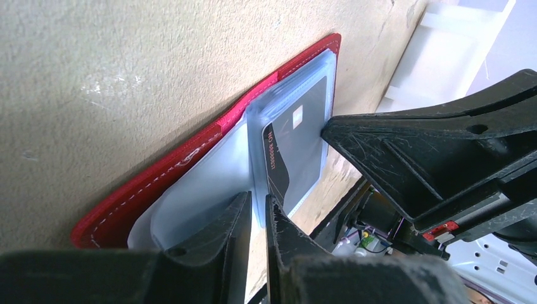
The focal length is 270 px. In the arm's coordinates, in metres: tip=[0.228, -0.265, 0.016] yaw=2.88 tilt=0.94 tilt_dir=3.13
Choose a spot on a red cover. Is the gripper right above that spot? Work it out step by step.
Red cover: pixel (101, 230)
Going straight down, the gripper lands at: (243, 190)
Error right in the image ≈ -0.068 m
Error up in the image ≈ 0.039 m (measured parallel to the ground, though from here the point appears below the landing spot)
Image right, in the arm's axes = (cos(yaw), sin(yaw)) = (cos(2.88), sin(2.88)) = (-0.966, 0.259)
Image up, in the arm's axes = (-sin(yaw), cos(yaw)) = (-0.259, -0.966)
Move = error right * image right + error up * image up = -0.068 * (-0.966, 0.259) + 0.039 * (-0.259, -0.966) = (0.056, -0.055) m
New position = tip + move = (0.228, -0.265) + (0.056, -0.055) = (0.284, -0.320) m
Distance to move = sqrt(0.056^2 + (-0.055)^2) = 0.078 m
Lined up (within 0.02 m)? 0.078 >= 0.02, so no
